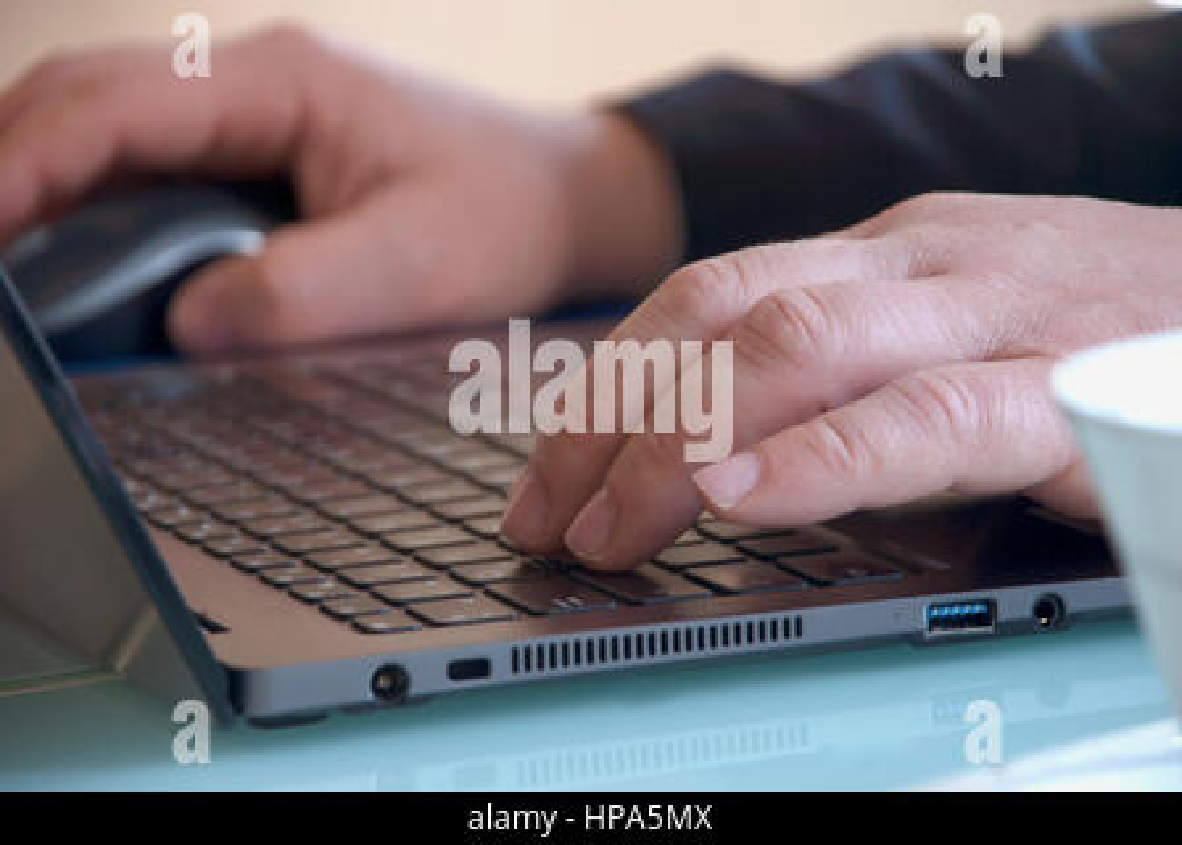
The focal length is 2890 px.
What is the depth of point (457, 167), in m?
1.012
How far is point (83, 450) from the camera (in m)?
0.541
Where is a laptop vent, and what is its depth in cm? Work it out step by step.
Location: (655, 645)
Edges: (510, 664), (803, 627)
Size in pixels = √((803 − 510)² + (664 − 627)²) = 295 px
True size ≈ 5.8 cm
Depth = focal length × true size ÷ size in pixels = 2890 × 5.8 ÷ 295 = 56.8 cm
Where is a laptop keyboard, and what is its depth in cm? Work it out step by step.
Location: (399, 503)
Edges: (98, 431), (898, 574)
Size in pixels = √((898 − 98)² + (574 − 431)²) = 813 px
True size ≈ 19.3 cm
Depth = focal length × true size ÷ size in pixels = 2890 × 19.3 ÷ 813 = 68.6 cm
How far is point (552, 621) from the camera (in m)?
0.574
